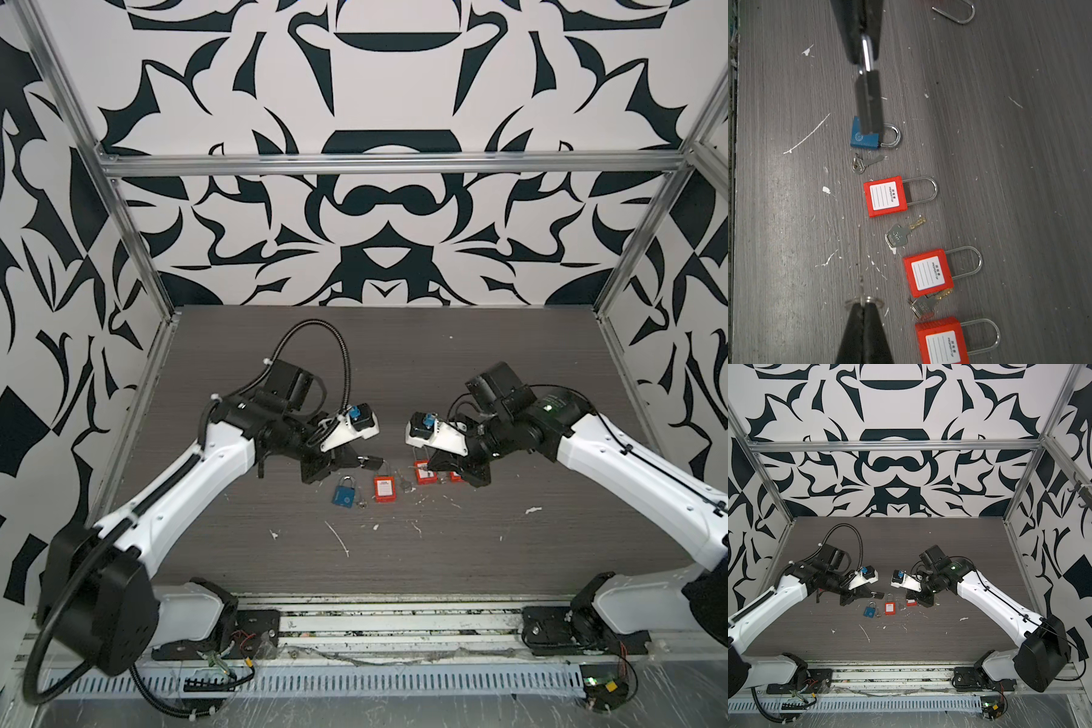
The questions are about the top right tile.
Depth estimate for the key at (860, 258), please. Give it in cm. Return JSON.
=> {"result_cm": 25.2}
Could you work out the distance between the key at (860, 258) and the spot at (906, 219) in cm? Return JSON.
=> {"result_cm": 6.9}
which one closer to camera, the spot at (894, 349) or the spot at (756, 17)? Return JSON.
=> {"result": "spot at (894, 349)"}
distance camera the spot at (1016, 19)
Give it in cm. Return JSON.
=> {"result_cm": 35.8}
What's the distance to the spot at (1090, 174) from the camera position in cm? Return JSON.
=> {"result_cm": 32.4}
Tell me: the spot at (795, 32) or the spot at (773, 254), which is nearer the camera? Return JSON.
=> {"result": "spot at (773, 254)"}
